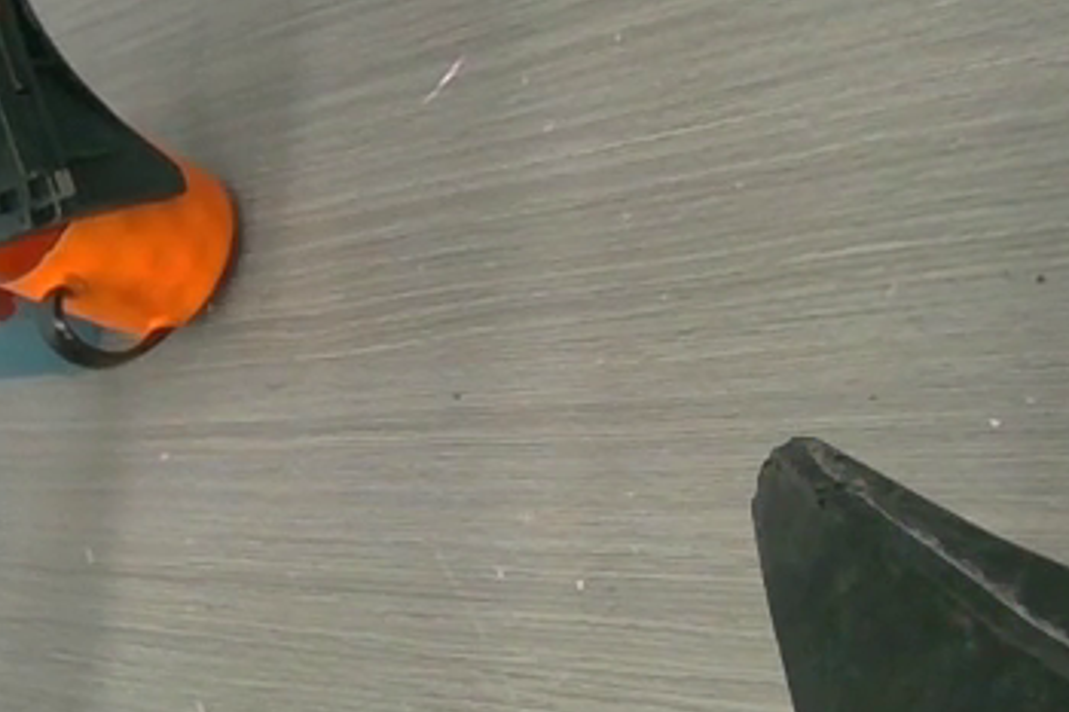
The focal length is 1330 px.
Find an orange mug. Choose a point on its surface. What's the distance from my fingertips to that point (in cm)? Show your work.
Where the fingertips would meet: at (366, 467), depth ≈ 14.9 cm
Orange mug: at (126, 273), depth ≈ 56.5 cm
Ahead = object depth - fingertip depth = 56.5 - 14.9 = 41.6 cm
Right of the fingertips ≈ -11.0 cm
Down from the fingertips ≈ -3.2 cm
Straight-line distance = √(ahead² + right² + down²) = √(41.6² + (-11.0)² + (-3.2)²) = 43.1 cm
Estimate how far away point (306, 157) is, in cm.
59.7
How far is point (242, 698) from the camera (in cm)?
55.6
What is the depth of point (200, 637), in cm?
58.1
